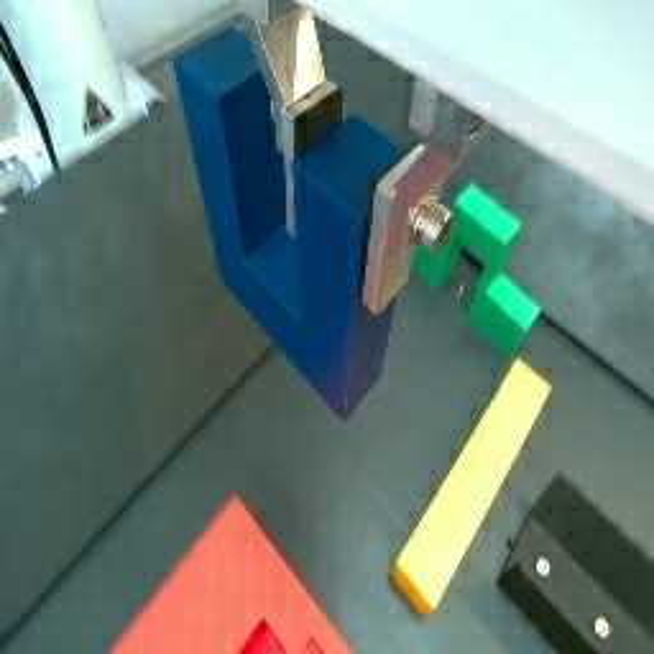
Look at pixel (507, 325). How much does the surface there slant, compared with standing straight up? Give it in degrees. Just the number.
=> 1
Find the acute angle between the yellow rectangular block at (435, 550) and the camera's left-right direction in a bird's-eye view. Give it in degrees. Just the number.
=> 47
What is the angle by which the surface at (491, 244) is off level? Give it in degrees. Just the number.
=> 88
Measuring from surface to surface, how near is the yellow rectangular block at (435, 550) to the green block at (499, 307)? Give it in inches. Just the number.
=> 1.1
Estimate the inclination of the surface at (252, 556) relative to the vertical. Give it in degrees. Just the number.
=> 89
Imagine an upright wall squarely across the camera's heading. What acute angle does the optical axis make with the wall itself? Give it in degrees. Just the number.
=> 36
